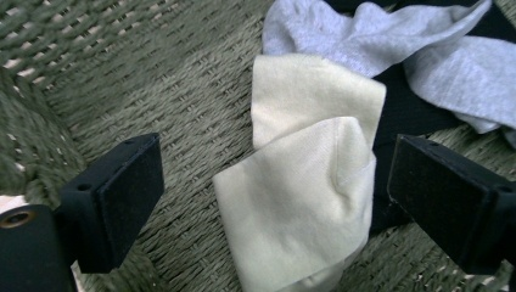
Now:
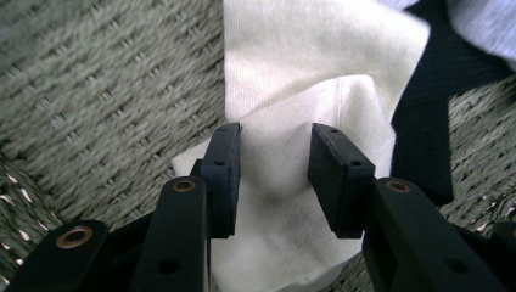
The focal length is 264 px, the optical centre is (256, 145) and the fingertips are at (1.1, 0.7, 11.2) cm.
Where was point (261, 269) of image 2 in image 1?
[277, 266]
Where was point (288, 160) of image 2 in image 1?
[299, 174]
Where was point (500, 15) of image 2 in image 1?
[439, 82]
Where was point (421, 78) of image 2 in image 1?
[391, 122]
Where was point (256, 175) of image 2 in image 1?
[277, 186]
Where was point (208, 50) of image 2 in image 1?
[238, 104]
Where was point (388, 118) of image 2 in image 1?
[368, 149]
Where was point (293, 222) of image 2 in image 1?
[304, 223]
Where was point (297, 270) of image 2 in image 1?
[306, 268]
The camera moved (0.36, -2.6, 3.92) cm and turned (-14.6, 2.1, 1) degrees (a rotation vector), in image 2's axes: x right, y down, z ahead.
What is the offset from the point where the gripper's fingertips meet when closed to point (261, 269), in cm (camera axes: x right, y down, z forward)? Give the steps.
Match in image 1: (277, 266)
Lens distortion: small
With the camera's turn undone = (277, 266) rotated by (14.6, -2.1, -1) degrees = (267, 191)
Shift in y = 191 - 269 = -78 px
Pixels from centre = 191 - 145 = 46 px
Depth = (focal length * move down - pixels from centre * move ahead) / shift = (264 * (-2.6) - 46 * 3.92) / (-78) = (-686.4 - 180.32) / (-78) = -866.72 / (-78) = 11.1 cm
Right of the camera = (x - centre x) * depth / focal length = (261 - 256) * 11.1 / 264 = 0.2 cm
Down from the camera = (y - centre y) * depth / focal length = (269 - 145) * 11.1 / 264 = 5.2 cm
From the fingertips = (right, down, depth) - fingertips = (0.2, 5.2, 11.1) - (1.1, 0.7, 11.2) = (-0.9, 4.5, -0.1) cm
Between the fingers? no
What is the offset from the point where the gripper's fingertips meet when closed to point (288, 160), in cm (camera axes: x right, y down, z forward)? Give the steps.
Match in image 1: (299, 174)
Lens distortion: small
With the camera's turn undone = (299, 174) rotated by (14.6, -2.1, -1) degrees = (289, 106)
Shift in y = 106 - 160 = -54 px
Pixels from centre = 106 - 145 = -39 px
Depth = (focal length * move down - pixels from centre * move ahead) / shift = (264 * (-2.6) - (-39) * 3.92) / (-54) = (-686.4 - (-152.88)) / (-54) = -533.52 / (-54) = 9.9 cm
Right of the camera = (x - centre x) * depth / focal length = (288 - 256) * 9.9 / 264 = 1.2 cm
Down from the camera = (y - centre y) * depth / focal length = (160 - 145) * 9.9 / 264 = 0.6 cm
From the fingertips = (right, down, depth) - fingertips = (1.2, 0.6, 9.9) - (1.1, 0.7, 11.2) = (0.1, -0.1, -1.3) cm
Between the fingers? yes
